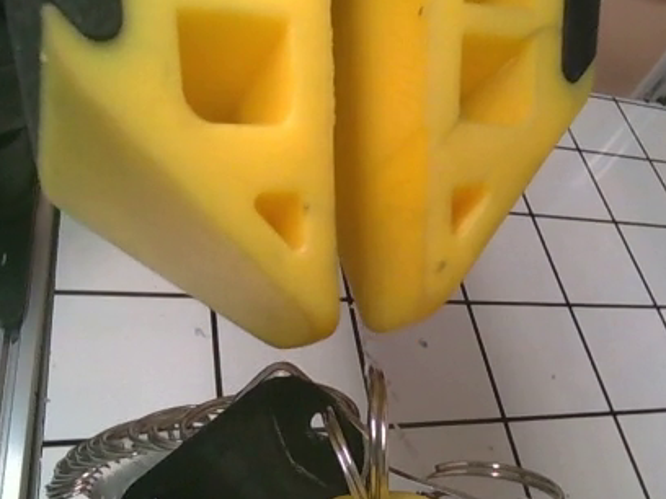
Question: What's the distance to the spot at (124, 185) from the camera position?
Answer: 2.5 inches

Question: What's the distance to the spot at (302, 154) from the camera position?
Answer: 2.5 inches

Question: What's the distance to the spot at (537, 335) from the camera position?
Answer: 20.0 inches

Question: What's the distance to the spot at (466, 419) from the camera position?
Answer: 17.3 inches

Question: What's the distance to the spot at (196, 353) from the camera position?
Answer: 16.2 inches

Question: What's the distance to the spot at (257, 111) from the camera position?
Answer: 2.8 inches

